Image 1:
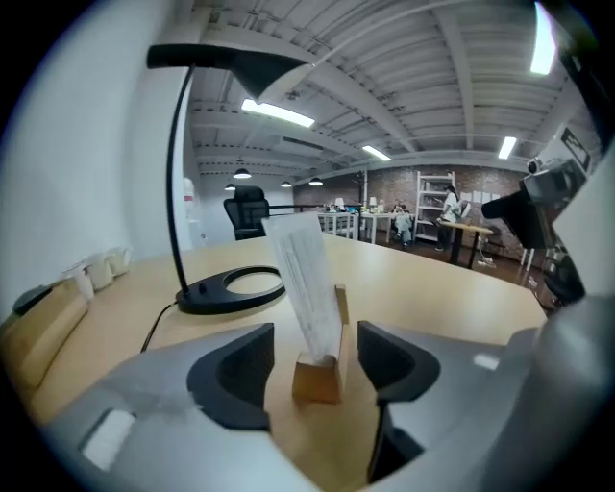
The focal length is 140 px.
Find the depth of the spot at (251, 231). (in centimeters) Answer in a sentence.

I'd say 95.4 centimeters.

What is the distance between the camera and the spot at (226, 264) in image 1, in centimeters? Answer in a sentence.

I'd estimate 36.0 centimeters.

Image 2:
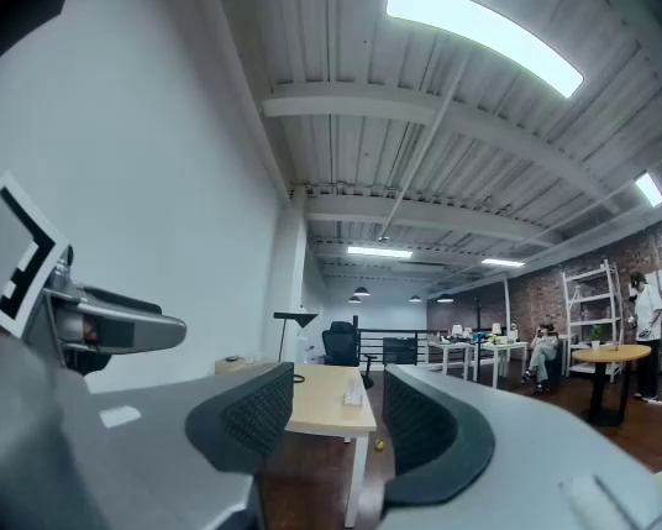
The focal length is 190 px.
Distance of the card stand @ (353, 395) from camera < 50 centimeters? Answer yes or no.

no

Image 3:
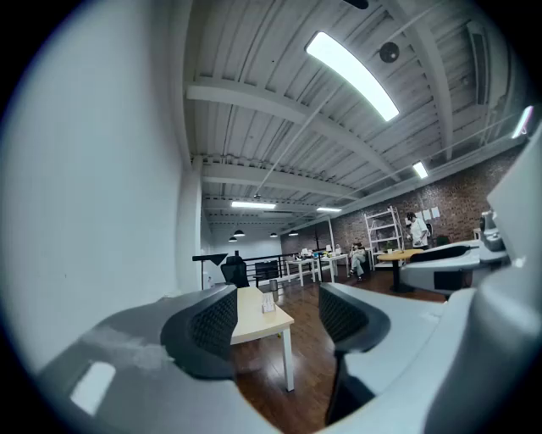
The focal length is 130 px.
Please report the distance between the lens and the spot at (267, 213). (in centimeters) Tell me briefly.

About 483.0 centimeters.

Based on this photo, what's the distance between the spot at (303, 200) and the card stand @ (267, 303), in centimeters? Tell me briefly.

Straight line: 444.6 centimeters.

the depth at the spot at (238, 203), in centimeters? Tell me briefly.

Somewhere near 302.3 centimeters.

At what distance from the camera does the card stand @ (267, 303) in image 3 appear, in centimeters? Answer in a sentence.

It's roughly 85.8 centimeters from the lens.

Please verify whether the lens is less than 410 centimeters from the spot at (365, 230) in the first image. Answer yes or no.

no

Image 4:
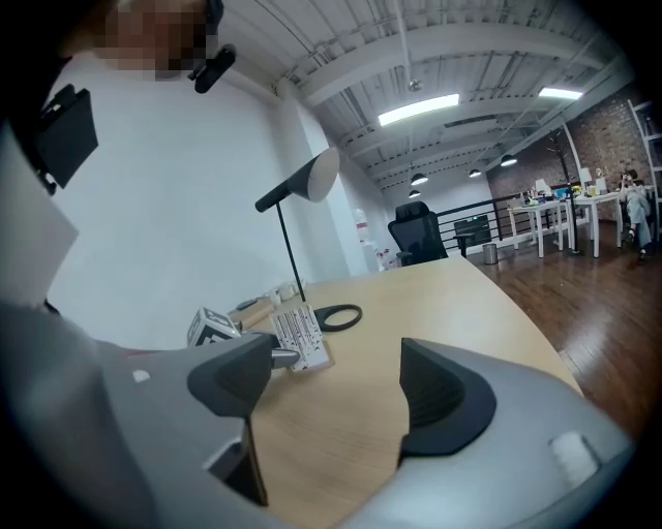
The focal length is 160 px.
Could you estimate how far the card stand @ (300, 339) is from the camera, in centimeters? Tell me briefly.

Depth: 29.6 centimeters.

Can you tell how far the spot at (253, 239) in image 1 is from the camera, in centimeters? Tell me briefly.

Approximately 64.7 centimeters.

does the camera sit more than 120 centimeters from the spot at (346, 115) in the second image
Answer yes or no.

yes

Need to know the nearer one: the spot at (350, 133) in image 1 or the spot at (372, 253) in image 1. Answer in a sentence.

I'd say the spot at (372, 253) in image 1.

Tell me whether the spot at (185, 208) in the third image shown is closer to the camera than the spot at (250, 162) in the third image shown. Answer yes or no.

yes

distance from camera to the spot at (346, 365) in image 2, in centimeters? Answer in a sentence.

I'd estimate 221.0 centimeters.

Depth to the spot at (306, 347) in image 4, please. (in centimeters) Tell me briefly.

Around 29.4 centimeters.

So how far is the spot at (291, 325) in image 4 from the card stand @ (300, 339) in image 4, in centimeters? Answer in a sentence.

They're about 3.4 centimeters apart.

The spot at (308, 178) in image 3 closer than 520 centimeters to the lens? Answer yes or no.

yes

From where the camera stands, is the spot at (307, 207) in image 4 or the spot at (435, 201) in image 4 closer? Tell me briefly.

Going with the spot at (307, 207) in image 4.

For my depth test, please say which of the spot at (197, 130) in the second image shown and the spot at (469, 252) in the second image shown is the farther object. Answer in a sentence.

It's the spot at (469, 252) in the second image shown.

